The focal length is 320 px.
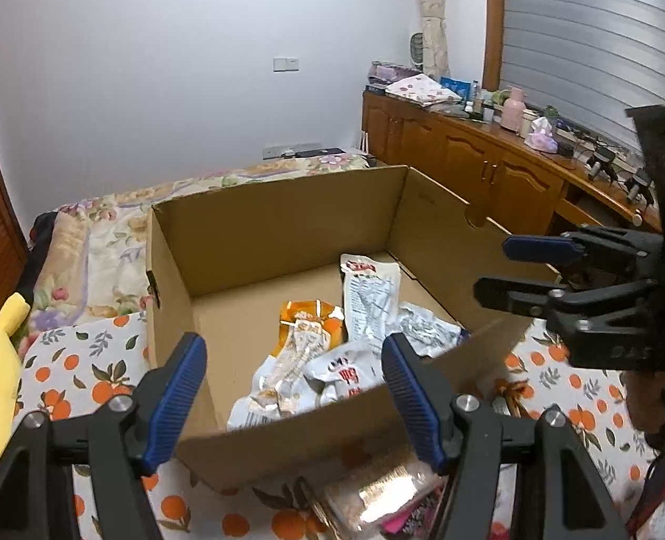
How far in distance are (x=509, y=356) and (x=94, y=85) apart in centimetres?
209.8

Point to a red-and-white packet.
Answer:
(346, 374)

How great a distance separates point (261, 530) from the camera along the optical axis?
174 millimetres

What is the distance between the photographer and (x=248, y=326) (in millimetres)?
329

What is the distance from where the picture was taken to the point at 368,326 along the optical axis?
0.318 metres

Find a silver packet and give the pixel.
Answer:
[425,334]

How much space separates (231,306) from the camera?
0.349 metres

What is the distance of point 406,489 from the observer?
192 mm

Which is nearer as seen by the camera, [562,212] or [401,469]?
[401,469]

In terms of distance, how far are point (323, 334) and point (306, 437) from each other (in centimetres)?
15.3

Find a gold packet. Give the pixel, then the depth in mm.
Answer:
[378,489], 192 mm

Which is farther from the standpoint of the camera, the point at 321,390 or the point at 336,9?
the point at 336,9

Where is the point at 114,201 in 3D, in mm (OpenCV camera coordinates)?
(-842, -262, 1031)

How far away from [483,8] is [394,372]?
7.286ft

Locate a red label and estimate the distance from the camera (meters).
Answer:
[359,265], 0.402 meters

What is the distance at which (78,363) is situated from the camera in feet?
0.836

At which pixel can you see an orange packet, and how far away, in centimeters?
(310, 321), 32.1 centimeters

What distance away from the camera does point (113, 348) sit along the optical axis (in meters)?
0.281

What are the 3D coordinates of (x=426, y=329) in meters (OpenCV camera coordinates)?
(0.097, 0.061, 0.317)

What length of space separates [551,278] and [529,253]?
0.075 metres

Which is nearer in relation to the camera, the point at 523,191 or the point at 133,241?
the point at 133,241

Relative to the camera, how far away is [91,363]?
25.9 centimetres

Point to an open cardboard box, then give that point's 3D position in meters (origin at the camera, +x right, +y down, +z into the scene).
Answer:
(278, 232), at (-0.060, -0.042, 0.357)
